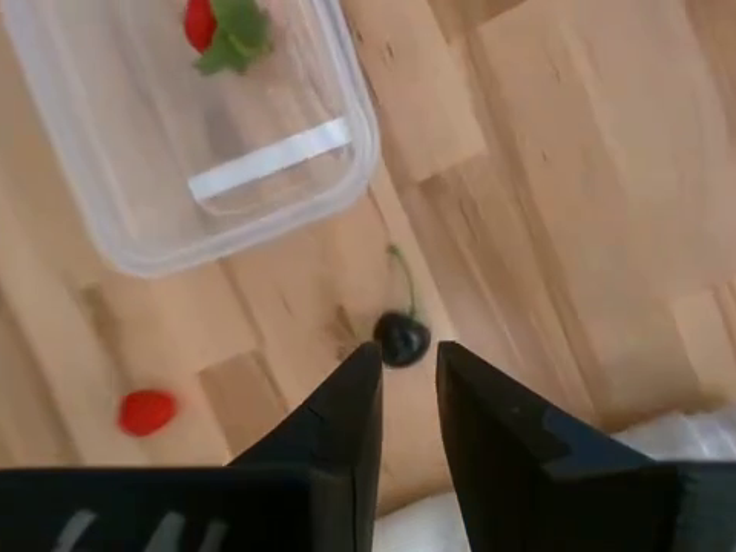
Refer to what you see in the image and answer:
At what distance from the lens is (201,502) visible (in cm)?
3.6

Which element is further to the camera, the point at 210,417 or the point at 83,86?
the point at 210,417

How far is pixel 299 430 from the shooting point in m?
0.067

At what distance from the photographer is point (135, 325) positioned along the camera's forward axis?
262 millimetres

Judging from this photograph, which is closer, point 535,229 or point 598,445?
point 598,445

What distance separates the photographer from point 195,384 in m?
0.260

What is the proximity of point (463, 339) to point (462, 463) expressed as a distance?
148 millimetres

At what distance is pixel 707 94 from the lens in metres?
0.199

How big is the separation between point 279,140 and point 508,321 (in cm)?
13.4

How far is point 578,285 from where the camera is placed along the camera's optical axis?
0.717 feet

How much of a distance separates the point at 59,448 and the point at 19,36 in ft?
0.709

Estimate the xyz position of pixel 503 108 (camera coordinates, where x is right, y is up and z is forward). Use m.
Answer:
(0.058, 0.072, 0.214)

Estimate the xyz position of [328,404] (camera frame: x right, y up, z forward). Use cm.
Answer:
(-0.6, -1.9, 7.5)

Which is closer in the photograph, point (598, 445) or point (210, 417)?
point (598, 445)

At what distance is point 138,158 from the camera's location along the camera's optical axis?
0.248 m

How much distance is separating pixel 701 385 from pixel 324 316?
0.170 meters

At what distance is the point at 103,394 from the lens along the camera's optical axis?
0.271 m

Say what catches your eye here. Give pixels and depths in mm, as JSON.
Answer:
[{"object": "dark round berry", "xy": [400, 338], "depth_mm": 224}]
